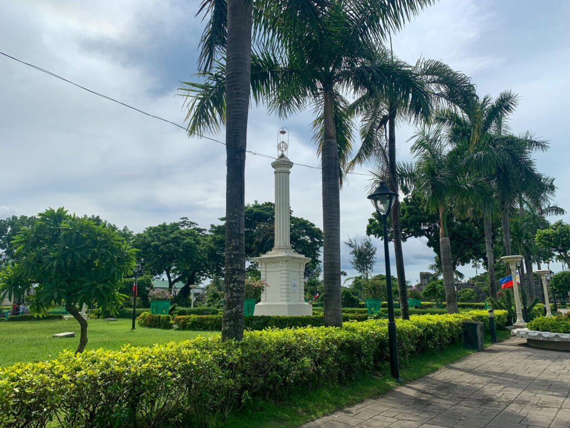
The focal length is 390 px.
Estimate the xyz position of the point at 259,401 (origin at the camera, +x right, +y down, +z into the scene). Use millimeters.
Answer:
(-339, 2508, 5215)

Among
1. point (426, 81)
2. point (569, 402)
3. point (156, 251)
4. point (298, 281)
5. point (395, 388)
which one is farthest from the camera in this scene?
point (156, 251)

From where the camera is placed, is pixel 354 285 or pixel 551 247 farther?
pixel 354 285

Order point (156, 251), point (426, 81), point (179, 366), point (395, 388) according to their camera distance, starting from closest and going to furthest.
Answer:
1. point (179, 366)
2. point (395, 388)
3. point (426, 81)
4. point (156, 251)

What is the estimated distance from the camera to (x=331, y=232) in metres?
7.93

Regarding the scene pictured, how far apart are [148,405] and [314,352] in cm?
283

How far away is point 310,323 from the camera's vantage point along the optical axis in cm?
1641

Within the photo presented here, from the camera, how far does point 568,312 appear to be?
13664 millimetres

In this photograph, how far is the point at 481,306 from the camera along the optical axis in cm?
2664

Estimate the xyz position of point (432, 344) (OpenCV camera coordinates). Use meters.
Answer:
(3.76, 3.32, 9.91)

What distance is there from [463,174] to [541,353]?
6.68m

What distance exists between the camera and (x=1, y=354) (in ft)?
30.2

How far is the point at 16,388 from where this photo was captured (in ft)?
10.3

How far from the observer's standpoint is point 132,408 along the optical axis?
3.86 m

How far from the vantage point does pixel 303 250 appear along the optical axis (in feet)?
135

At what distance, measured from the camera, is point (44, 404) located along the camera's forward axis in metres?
3.26

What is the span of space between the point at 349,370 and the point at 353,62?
6.64 m

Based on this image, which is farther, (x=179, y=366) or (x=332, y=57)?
(x=332, y=57)

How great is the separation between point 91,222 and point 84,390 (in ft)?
13.5

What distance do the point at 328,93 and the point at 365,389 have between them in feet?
20.4

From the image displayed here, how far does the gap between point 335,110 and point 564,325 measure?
913 cm

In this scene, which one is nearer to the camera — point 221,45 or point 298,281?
point 221,45

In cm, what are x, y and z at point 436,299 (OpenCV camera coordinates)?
(1101, 620, 2827)
